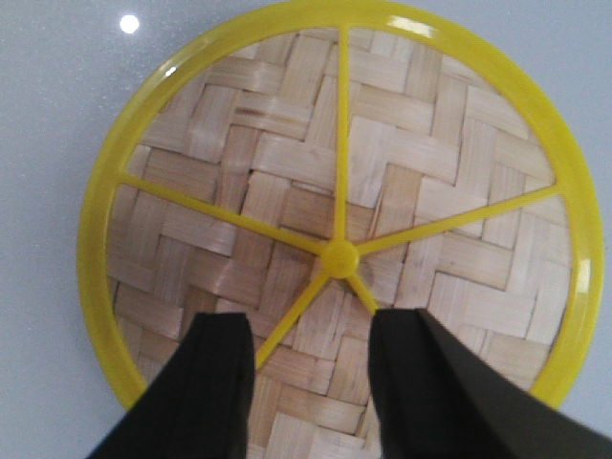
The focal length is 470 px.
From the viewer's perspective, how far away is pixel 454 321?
18.2cm

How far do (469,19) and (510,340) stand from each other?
0.14 metres

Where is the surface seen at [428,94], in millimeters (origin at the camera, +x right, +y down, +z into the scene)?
(51, -50, 192)

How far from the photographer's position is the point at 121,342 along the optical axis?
196mm

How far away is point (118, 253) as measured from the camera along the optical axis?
0.641 ft

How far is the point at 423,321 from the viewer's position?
0.337ft

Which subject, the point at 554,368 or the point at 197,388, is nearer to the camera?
the point at 197,388

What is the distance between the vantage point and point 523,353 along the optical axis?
18.9 centimetres

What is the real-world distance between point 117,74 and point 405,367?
19.4 cm

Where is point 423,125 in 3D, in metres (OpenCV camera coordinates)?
(0.048, -0.037, 0.188)

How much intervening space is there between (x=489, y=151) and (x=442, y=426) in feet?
0.45

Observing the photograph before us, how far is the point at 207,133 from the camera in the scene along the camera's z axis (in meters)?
0.19

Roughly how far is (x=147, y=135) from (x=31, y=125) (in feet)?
0.22

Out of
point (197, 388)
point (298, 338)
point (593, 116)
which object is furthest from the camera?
point (593, 116)

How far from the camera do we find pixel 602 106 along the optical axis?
0.22m

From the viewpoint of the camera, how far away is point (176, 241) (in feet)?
0.62

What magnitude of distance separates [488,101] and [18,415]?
0.25 m

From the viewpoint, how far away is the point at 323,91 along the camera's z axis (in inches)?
7.46

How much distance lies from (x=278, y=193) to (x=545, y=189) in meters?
0.11

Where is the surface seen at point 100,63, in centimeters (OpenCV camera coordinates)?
(-9.5, -7.3, 22.2)

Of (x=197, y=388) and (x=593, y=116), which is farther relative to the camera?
(x=593, y=116)

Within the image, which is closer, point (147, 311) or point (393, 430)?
point (393, 430)

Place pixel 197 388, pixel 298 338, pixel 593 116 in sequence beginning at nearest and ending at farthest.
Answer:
pixel 197 388
pixel 298 338
pixel 593 116
